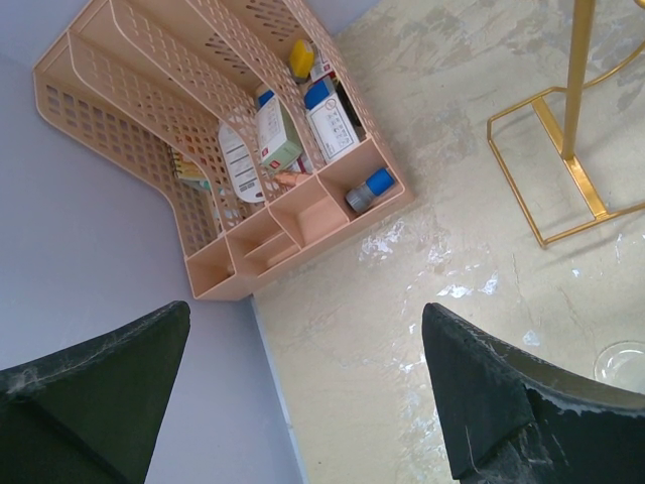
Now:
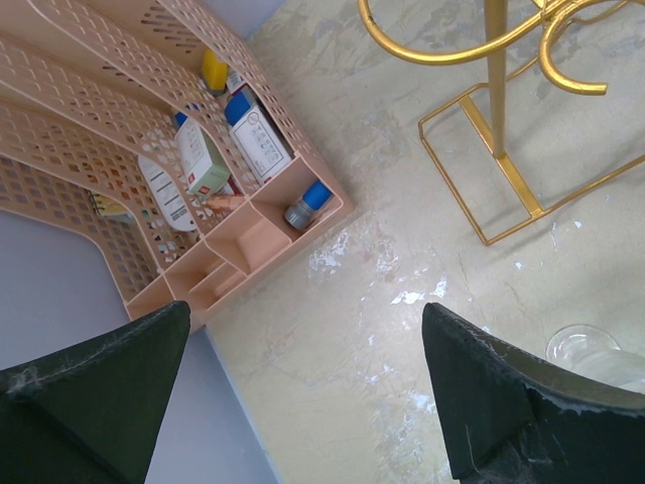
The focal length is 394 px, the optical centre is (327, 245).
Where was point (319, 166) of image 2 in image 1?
[387, 154]
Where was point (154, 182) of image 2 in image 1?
[230, 154]
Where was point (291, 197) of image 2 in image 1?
[355, 180]
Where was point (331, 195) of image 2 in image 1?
[394, 182]
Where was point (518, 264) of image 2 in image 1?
[575, 271]
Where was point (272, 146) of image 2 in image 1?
[344, 131]
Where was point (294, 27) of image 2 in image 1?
[381, 27]
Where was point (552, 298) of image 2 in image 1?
[608, 310]
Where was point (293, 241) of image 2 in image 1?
[351, 221]
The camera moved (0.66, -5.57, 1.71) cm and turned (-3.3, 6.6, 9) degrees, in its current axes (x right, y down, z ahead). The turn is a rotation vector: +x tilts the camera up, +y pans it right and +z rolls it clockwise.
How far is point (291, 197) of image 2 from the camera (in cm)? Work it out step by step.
Match in image 1: (355, 180)
Lens distortion: small
Corrected for the turn = (355, 180) rotated by (3.3, -6.6, -9) degrees = (297, 156)
Shift in y = 156 − 197 = -41 px
Pixels from centre = 156 − 245 = -89 px
Depth = (focal length × move down − pixels from centre × move ahead) / shift = (394 × (-5.57) − (-89) × 1.71) / (-41) = (-2194.58 − (-152.19)) / (-41) = -2042.39 / (-41) = 49.8 cm
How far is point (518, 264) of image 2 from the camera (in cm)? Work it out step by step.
Match in image 1: (575, 271)
Lens distortion: small
Corrected for the turn = (575, 271) rotated by (3.3, -6.6, -9) degrees = (515, 214)
Shift in y = 214 − 264 = -50 px
Pixels from centre = 214 − 245 = -31 px
Depth = (focal length × move down − pixels from centre × move ahead) / shift = (394 × (-5.57) − (-31) × 1.71) / (-50) = (-2194.58 − (-53.01)) / (-50) = -2141.57 / (-50) = 42.8 cm
